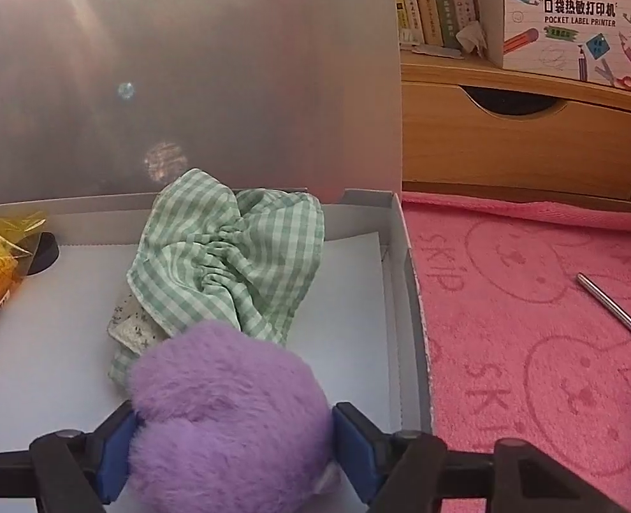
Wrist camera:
The Euclidean distance from the green checked scrunchie at pixel <230, 262> to the purple plush ball at pixel <224, 403> measures 8.2 centimeters.
Comparing the purple plush ball at pixel <224, 403> with the spot at pixel <399, 261>, the nearer to the camera is the purple plush ball at pixel <224, 403>.
Comparing the spot at pixel <341, 346> and the spot at pixel <361, 446>, the smaller distance from the camera belongs to the spot at pixel <361, 446>.
The distance separating the metal rod at pixel <625, 320> and the spot at pixel <574, 274> is roughly 4.5 centimeters.
The range from the camera to the metal rod at pixel <625, 320> is 21.6 centimeters.
